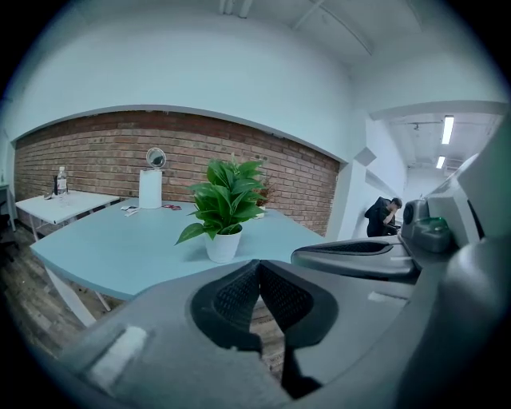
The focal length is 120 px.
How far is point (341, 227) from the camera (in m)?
1.27
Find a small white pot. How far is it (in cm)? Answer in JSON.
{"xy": [220, 249], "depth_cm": 27.9}
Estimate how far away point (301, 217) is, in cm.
125.6
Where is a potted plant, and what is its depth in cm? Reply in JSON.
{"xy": [226, 200], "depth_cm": 23.7}
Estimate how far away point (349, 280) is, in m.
0.06
